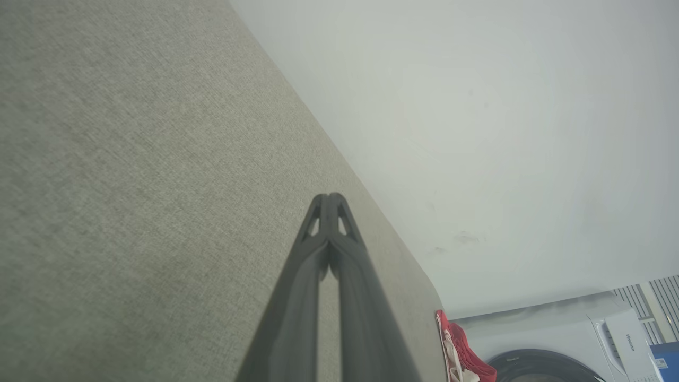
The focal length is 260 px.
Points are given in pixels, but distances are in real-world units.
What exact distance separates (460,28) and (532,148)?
1.164 feet

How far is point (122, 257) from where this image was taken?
132 millimetres

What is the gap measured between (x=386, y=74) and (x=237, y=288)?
0.528 m

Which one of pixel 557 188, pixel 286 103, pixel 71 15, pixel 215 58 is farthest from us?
pixel 557 188

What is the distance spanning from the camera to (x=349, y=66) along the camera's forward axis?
565 mm

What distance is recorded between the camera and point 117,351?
0.388 feet

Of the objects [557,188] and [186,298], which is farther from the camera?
[557,188]

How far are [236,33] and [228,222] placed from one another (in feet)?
0.806

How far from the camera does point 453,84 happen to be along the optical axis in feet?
1.856

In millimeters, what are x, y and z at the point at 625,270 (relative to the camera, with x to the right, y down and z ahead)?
(1014, 315, 852)

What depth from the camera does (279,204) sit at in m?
0.244

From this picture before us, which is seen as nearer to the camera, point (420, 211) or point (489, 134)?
point (489, 134)

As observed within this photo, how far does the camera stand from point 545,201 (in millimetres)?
725

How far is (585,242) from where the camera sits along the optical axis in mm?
800

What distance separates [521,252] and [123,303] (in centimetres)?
104.3

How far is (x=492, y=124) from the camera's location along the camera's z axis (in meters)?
0.611

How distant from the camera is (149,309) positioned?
0.135m

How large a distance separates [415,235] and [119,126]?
2.726 feet

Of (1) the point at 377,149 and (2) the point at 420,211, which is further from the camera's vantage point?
(2) the point at 420,211

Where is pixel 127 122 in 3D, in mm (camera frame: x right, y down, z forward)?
(-132, -37, 156)

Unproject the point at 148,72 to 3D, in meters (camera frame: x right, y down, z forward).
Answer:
(-0.138, -0.079, 0.181)

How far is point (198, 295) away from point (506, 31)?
2.149 feet

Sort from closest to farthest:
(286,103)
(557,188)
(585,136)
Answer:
(286,103), (585,136), (557,188)
